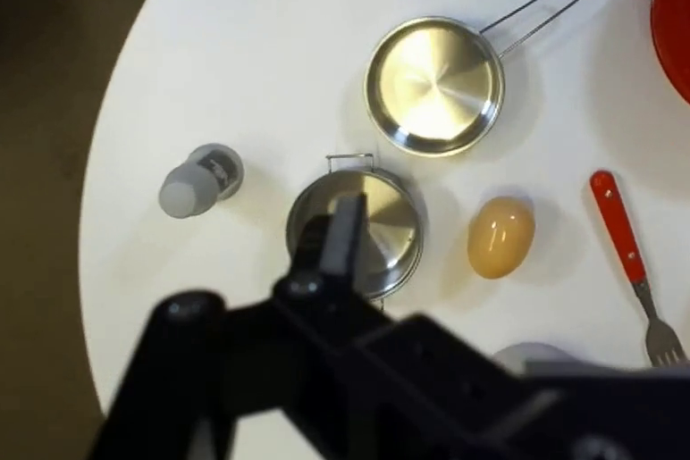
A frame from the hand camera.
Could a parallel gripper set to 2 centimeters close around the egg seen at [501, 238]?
No
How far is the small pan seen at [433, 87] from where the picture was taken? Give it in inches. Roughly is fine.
19
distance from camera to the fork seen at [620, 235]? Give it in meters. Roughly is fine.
0.49
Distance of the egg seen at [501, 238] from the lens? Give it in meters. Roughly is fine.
0.49
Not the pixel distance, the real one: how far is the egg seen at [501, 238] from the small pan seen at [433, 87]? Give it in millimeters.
123
